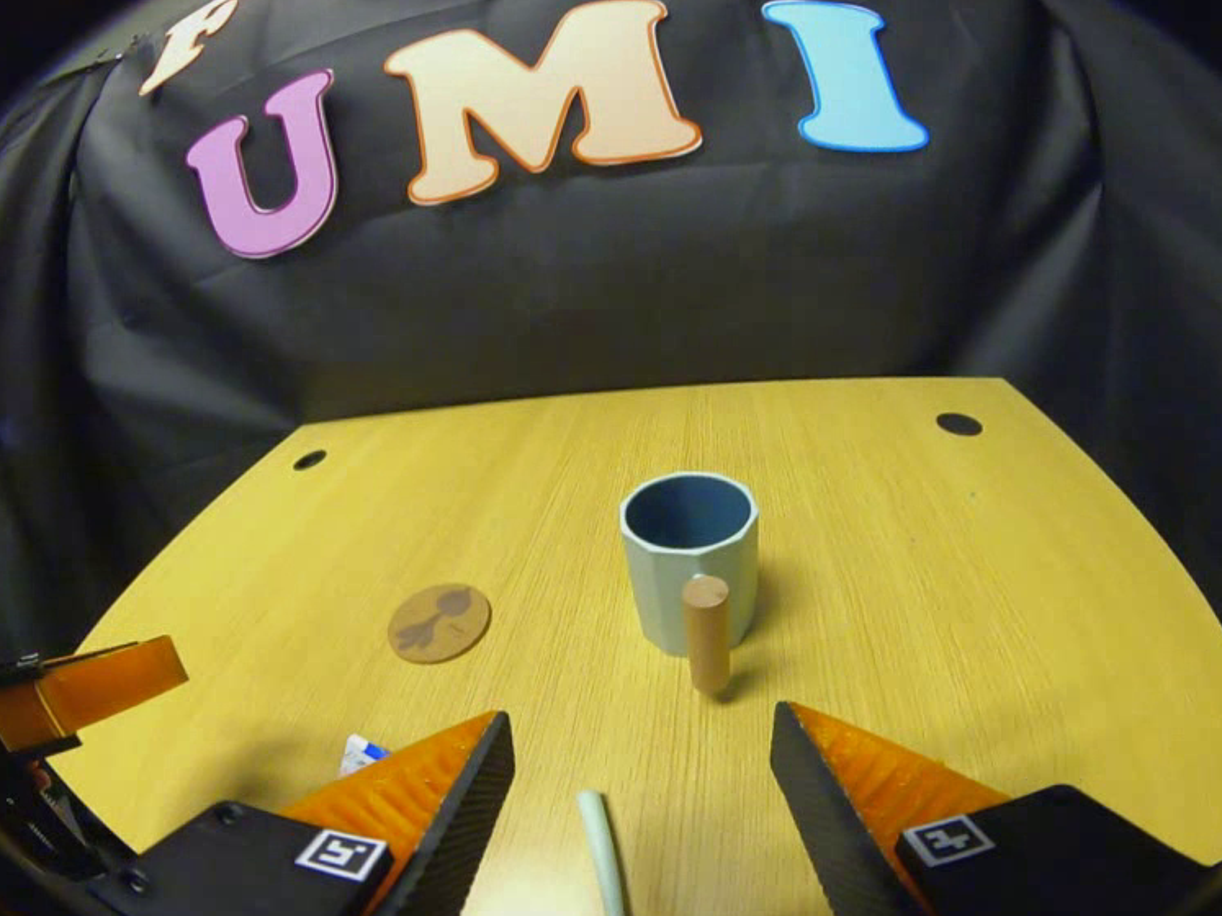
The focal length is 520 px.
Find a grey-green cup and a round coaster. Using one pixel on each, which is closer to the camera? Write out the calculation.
Grey-green cup: pixel (691, 561), depth ≈ 27.1 cm
Round coaster: pixel (439, 622), depth ≈ 37.2 cm
Depths: 27.1 < 37.2
Closer to the camera: grey-green cup
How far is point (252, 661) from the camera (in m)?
0.342
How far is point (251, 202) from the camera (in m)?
0.477
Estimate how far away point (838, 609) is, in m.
0.335
